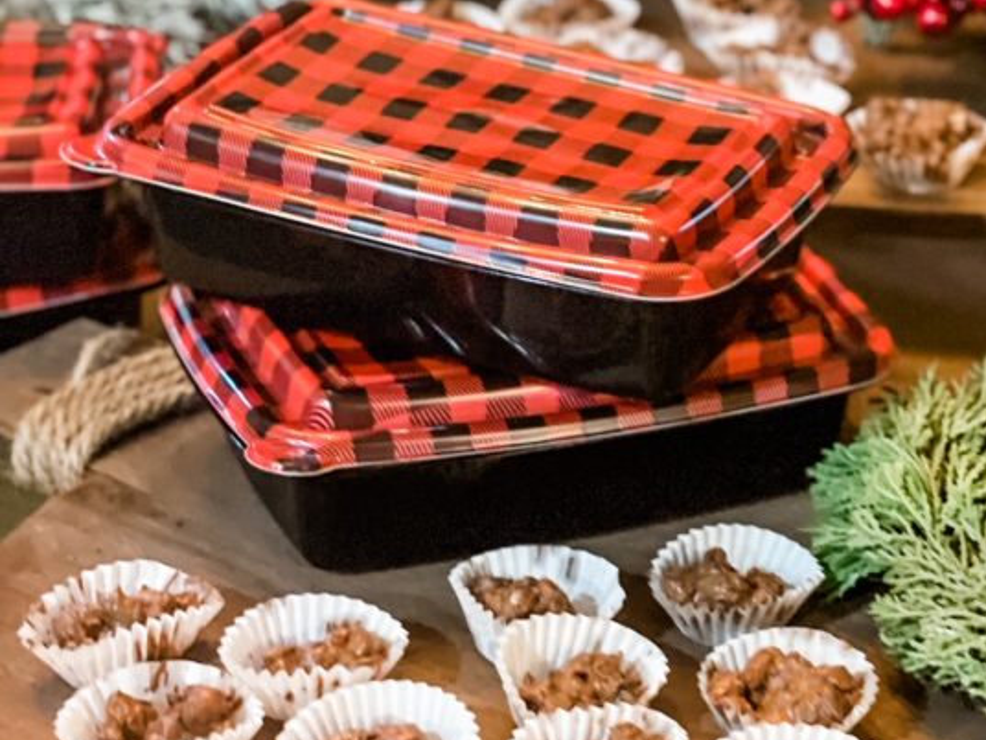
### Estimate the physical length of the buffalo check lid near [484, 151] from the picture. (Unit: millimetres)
205 millimetres

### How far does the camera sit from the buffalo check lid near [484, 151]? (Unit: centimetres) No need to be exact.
94 centimetres

